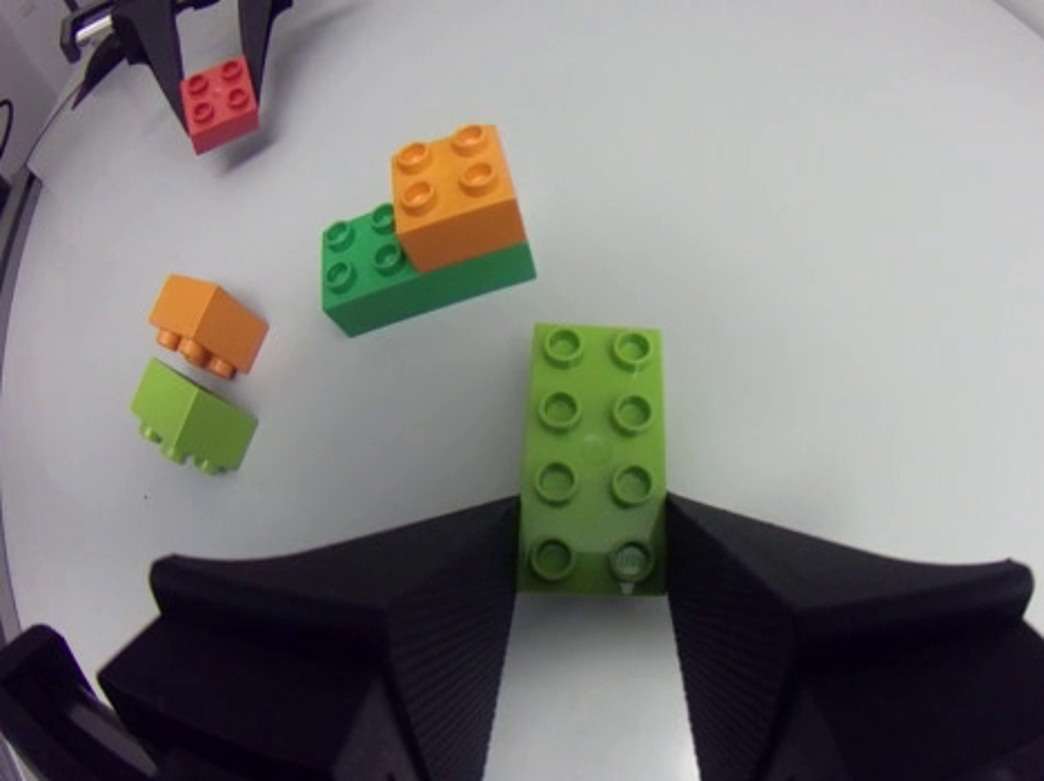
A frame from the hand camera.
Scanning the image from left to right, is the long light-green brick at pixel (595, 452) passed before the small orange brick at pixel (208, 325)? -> No
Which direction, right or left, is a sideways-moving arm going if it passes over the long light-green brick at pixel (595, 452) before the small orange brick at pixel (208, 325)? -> Left
